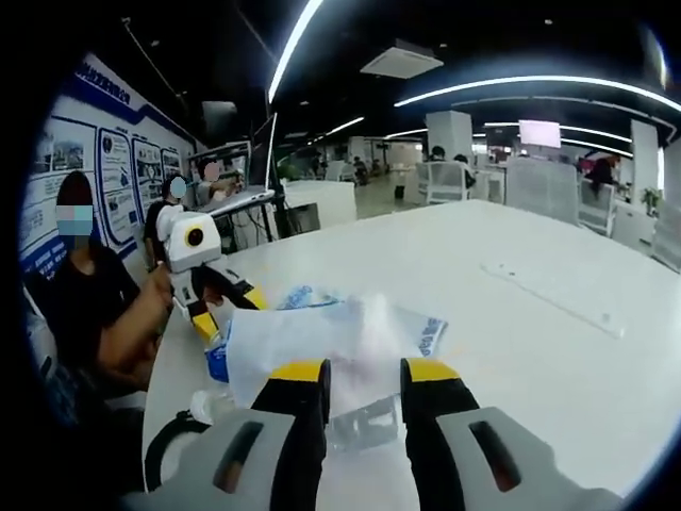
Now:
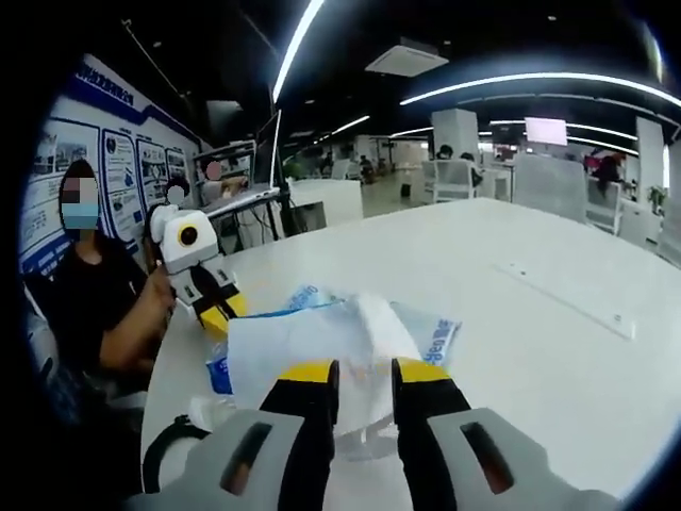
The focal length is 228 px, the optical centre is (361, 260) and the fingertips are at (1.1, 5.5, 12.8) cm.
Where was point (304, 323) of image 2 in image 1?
[300, 322]
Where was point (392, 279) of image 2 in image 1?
[384, 279]
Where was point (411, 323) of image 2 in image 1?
[404, 321]
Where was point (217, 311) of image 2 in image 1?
[209, 316]
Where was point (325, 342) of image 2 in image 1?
[318, 341]
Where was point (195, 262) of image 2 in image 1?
[199, 262]
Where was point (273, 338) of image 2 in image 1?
[270, 336]
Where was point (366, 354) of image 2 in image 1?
[359, 353]
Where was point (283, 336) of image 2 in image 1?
[278, 335]
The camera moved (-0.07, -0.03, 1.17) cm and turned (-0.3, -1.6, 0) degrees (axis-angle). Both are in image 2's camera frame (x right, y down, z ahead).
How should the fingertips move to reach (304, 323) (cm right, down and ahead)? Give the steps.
Same point in image 1: (300, 322)
Lens distortion: small
With the camera's turn undone = (300, 322) rotated by (0.3, 1.6, 0) degrees = (307, 320)
Disparity in x = 307 - 304 = 3 px, too small to triangulate
Estimated depth: about 15.4 cm
Right of the camera: about -4.0 cm
Down from the camera: about 4.5 cm
Offset = (right, down, depth) - fingertips = (-4.0, 4.5, 15.4) - (1.1, 5.5, 12.8) = (-5.1, -1.0, 2.6) cm
Between the fingers? no
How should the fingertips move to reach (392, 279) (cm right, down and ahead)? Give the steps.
Same point in image 1: (384, 279)
Lens distortion: small
With the camera's turn undone = (384, 279) rotated by (0.3, 1.6, 0) degrees = (390, 278)
Disparity in x = 390 - 392 = -2 px, too small to triangulate
Estimated depth: about 36.7 cm
Right of the camera = (x - centre x) * depth / focal length = (392 - 361) * 36.7 / 228 = 5.0 cm
Down from the camera = (y - centre y) * depth / focal length = (279 - 260) * 36.7 / 228 = 3.1 cm
Offset = (right, down, depth) - fingertips = (5.0, 3.1, 36.7) - (1.1, 5.5, 12.8) = (3.9, -2.4, 23.9) cm
Between the fingers? no
